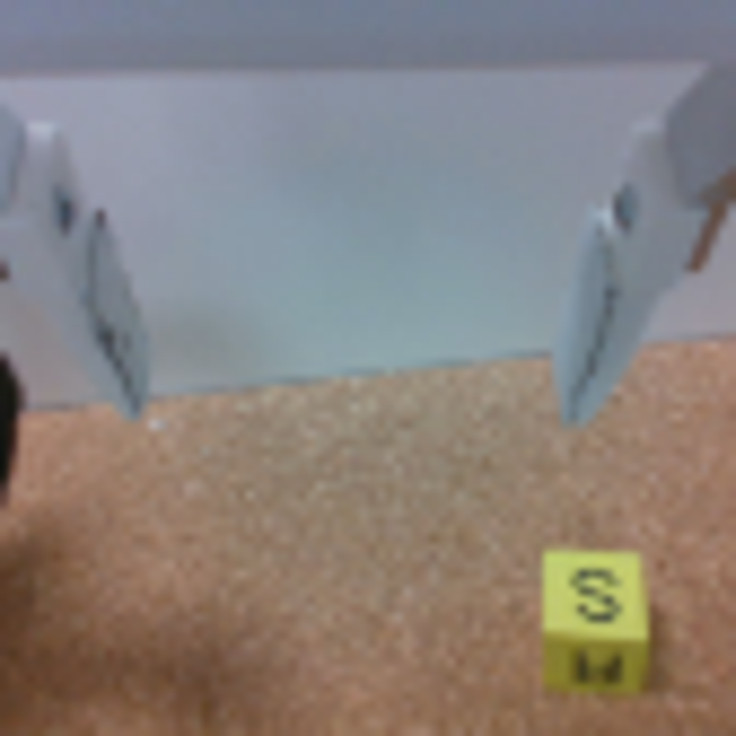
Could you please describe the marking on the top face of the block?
It has a dark letter that looks like an S.
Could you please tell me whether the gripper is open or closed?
It is open.
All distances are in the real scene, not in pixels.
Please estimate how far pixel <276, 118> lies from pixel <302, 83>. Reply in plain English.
Approximately 0.019 m.
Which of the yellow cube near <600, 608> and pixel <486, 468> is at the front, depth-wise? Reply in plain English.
The yellow cube near <600, 608>, it seems.
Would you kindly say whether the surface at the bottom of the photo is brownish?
Yes, it is.
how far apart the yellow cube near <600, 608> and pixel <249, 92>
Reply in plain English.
Around 0.264 m.
